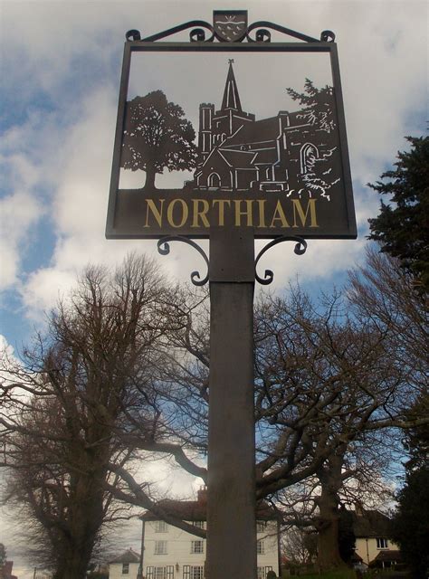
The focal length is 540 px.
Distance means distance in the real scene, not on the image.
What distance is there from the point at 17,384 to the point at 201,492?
1049 cm

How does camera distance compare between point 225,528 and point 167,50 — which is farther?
point 167,50

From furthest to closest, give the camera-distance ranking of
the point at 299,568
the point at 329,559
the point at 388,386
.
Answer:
the point at 299,568, the point at 329,559, the point at 388,386

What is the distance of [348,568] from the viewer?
79.6 ft

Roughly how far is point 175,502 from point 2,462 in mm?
6070

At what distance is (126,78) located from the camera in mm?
5078

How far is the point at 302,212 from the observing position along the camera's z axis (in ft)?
14.6

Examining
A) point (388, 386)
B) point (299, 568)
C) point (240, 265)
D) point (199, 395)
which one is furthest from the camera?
point (299, 568)

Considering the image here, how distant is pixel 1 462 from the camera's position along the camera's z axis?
16297 mm

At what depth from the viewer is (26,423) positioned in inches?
747

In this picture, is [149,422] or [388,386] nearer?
[388,386]

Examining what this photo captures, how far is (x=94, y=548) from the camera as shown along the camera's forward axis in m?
29.3

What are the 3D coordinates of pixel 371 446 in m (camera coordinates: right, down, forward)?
(4.47, 4.47, 15.41)

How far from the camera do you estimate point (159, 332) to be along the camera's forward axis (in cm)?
1755

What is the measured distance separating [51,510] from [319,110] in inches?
924

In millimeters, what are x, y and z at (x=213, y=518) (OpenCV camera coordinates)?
(-9, 1441, 3396)

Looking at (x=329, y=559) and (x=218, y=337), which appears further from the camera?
(x=329, y=559)

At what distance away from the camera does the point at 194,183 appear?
459 cm

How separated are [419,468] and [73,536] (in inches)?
574

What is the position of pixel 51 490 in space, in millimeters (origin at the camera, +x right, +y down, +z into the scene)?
(-6794, 8375, 22484)

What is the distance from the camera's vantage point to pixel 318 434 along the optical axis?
47.2ft

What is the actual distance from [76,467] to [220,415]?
1434 cm

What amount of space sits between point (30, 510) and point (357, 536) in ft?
159
